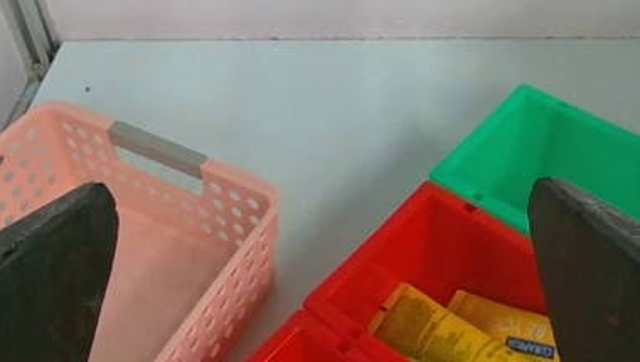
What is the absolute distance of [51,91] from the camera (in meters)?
0.673

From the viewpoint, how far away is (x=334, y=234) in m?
0.544

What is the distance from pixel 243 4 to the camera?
69.3 cm

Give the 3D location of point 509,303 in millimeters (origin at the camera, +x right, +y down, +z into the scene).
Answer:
(120, 77, 468)

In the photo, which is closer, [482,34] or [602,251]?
[602,251]

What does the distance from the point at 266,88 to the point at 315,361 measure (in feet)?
1.032

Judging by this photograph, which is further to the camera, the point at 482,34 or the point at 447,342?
the point at 482,34

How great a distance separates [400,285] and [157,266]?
17.3 centimetres

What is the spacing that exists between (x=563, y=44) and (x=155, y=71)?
0.393 m

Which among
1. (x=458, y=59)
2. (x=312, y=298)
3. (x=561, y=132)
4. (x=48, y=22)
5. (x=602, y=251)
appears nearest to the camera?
(x=602, y=251)

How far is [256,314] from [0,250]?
40.4 cm

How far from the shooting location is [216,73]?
68.2 cm

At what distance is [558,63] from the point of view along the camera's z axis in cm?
67.1

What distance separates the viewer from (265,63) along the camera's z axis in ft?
2.255

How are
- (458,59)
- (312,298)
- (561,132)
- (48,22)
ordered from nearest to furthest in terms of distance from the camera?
(312,298) < (561,132) < (458,59) < (48,22)

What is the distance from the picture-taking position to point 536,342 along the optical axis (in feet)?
1.396

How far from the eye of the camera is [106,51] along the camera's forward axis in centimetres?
71.3

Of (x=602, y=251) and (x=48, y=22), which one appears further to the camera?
(x=48, y=22)

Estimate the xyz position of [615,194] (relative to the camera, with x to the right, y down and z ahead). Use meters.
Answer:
(0.210, 0.009, 0.515)

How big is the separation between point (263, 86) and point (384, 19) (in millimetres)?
138

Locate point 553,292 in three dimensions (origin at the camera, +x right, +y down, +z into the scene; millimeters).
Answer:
(43, 20, 137)

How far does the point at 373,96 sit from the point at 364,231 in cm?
15.4

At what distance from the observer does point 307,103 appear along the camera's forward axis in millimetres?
647
